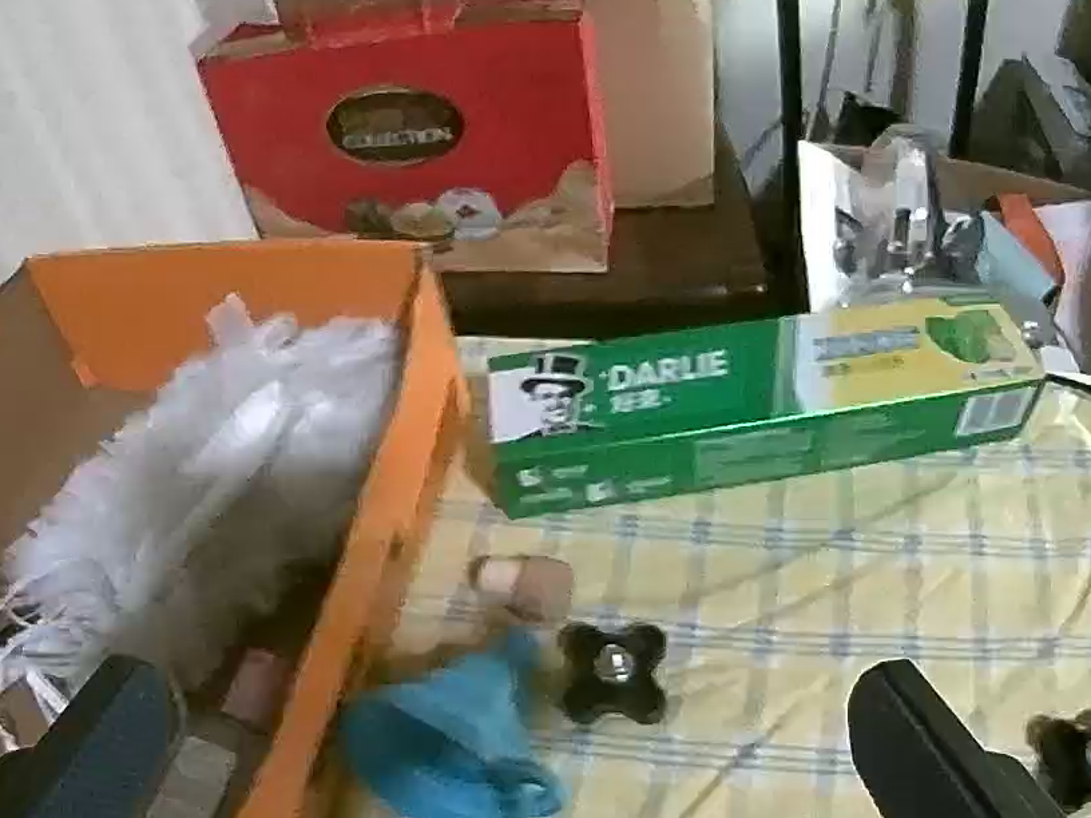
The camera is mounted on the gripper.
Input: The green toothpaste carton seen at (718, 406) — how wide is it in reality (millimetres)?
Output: ~64 mm.
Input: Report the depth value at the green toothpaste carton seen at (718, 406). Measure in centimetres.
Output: ~30.5 cm.
